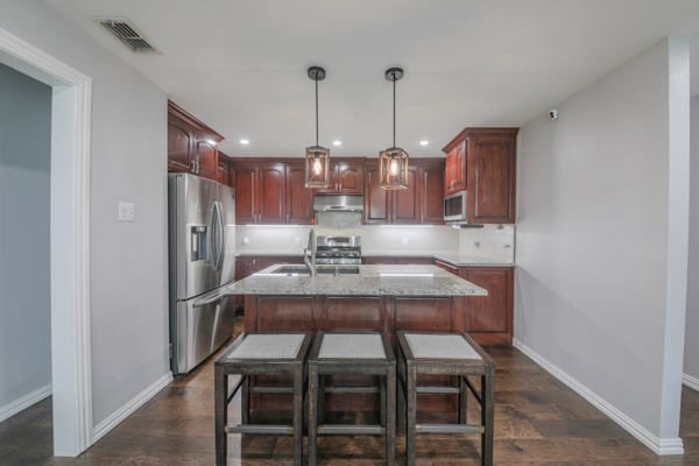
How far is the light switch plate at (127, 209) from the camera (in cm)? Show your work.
Endpoints: (126, 201), (126, 221)
Real size ≈ 13.3 cm
Apparent size = 221 - 201 = 20 px
Focal length ≈ 310 px
Depth = focal length × real size / apparent size = 310 × 13.3 / 20 = 206.2 cm
